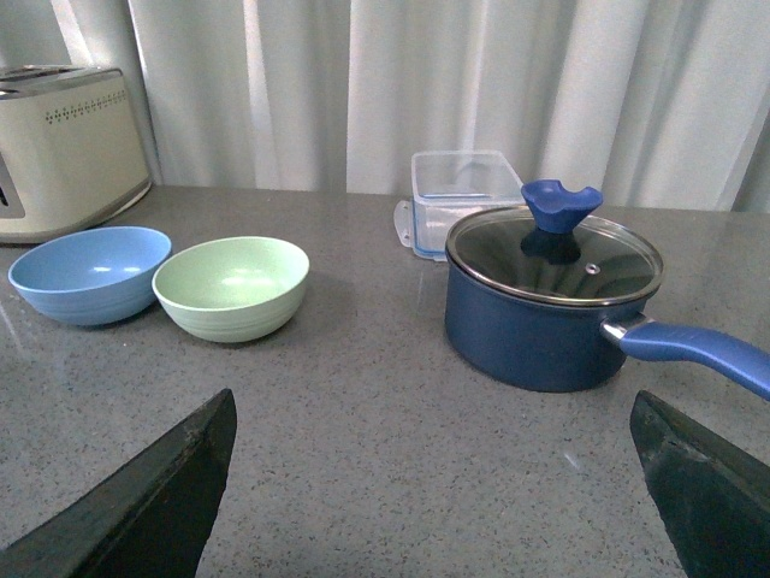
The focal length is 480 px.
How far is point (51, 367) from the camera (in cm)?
39.9
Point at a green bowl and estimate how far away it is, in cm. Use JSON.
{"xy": [231, 289], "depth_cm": 48.3}
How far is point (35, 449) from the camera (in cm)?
32.5
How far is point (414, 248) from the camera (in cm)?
58.1
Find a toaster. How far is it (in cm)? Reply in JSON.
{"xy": [73, 165], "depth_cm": 59.3}
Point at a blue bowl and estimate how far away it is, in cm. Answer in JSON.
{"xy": [89, 277], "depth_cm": 48.9}
